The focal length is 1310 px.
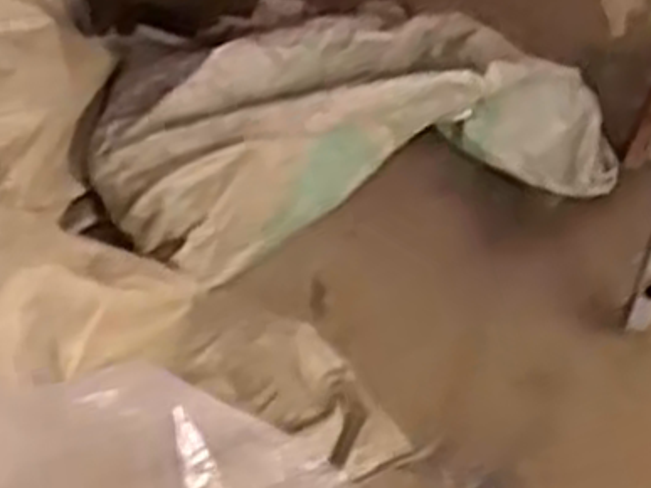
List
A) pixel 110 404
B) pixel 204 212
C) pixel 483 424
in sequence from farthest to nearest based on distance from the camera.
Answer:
pixel 204 212
pixel 483 424
pixel 110 404

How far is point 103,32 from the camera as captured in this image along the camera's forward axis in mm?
2203

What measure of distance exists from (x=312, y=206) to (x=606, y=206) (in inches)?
18.03

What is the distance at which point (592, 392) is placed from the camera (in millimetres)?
1853

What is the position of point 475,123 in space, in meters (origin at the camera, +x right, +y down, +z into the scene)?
(0.234, -0.188, 2.062)

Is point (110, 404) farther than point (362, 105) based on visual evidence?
No

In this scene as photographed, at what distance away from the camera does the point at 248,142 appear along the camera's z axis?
6.284ft

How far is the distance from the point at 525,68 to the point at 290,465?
72.8 cm

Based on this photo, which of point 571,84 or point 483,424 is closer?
point 483,424

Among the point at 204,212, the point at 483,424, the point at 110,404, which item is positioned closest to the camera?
the point at 110,404

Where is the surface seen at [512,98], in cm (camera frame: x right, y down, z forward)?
(28.9, -22.5, 204.1)

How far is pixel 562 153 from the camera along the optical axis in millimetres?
2106

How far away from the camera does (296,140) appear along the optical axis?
6.347 ft

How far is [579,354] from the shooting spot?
74.17 inches

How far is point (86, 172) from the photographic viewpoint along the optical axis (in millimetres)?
1980

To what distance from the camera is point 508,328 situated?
6.216 ft

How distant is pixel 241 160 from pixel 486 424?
1.729 feet

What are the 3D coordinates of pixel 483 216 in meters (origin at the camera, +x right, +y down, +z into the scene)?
(0.245, -0.043, 2.045)

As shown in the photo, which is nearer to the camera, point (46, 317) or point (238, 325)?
point (46, 317)

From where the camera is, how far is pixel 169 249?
1.971 metres

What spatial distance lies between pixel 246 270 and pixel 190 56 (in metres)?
0.459

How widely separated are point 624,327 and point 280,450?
556mm

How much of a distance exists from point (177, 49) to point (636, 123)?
78.4 cm
